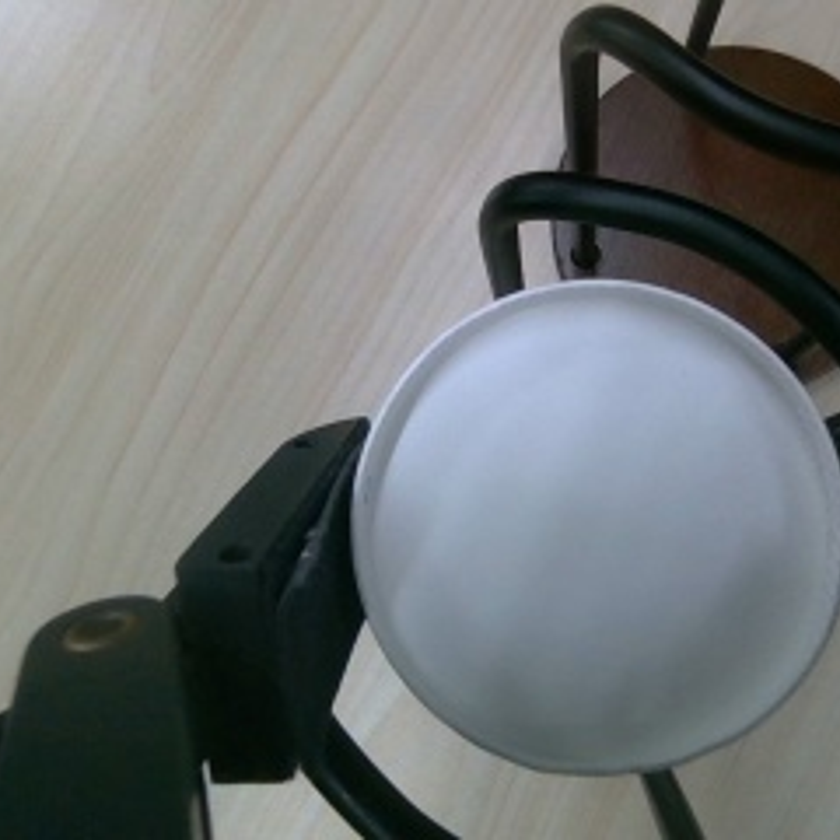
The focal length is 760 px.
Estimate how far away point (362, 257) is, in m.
0.235
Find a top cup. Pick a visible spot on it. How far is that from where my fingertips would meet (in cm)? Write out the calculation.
Where the fingertips would meet: pixel (601, 464), depth ~ 11.2 cm
Top cup: pixel (600, 526), depth ~ 8.2 cm
Ahead = object depth - fingertip depth = 8.2 - 11.2 = -3.0 cm
Right of the fingertips ~ -0.3 cm
Down from the fingertips ~ 0.5 cm
Distance = sqrt(ahead**2 + right**2 + down**2) = sqrt((-3.0)**2 + (-0.3)**2 + 0.5**2) = 3.1 cm
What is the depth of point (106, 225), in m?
0.239
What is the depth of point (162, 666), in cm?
6.2
